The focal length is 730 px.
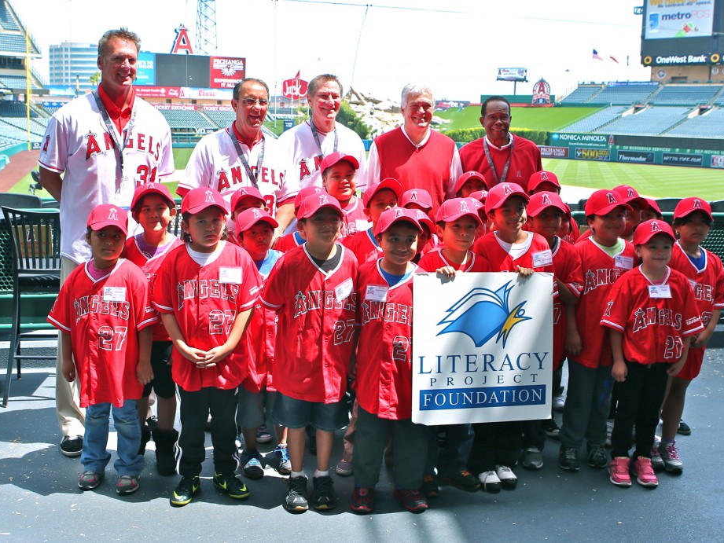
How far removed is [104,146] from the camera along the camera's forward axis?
171 inches

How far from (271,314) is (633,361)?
6.71ft

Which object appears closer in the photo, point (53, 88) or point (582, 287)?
point (582, 287)

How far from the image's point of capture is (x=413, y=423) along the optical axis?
377cm

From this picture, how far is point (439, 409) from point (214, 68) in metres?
49.5

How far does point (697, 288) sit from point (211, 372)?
286 centimetres

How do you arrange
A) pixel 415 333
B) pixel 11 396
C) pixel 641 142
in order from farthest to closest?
pixel 641 142 > pixel 11 396 > pixel 415 333

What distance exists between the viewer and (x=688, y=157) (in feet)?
136

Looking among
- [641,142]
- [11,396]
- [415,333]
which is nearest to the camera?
[415,333]

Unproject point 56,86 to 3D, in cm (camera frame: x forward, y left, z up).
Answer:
(5084, 2107, 1282)

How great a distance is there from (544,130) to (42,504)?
51467 mm

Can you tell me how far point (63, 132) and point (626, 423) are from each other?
3682 mm

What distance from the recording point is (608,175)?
126ft

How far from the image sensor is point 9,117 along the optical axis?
4311cm

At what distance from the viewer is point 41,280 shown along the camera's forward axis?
5.33 metres

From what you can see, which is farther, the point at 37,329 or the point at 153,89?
the point at 153,89

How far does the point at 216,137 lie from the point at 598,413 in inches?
117

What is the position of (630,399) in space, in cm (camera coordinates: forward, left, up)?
(415, -153, -73)

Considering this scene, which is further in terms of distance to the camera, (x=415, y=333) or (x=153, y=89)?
(x=153, y=89)

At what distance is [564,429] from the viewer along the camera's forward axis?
434 cm

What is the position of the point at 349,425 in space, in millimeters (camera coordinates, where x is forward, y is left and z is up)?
(4639, 79, -978)

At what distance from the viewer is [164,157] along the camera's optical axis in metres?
4.70

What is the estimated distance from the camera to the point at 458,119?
20.4 metres
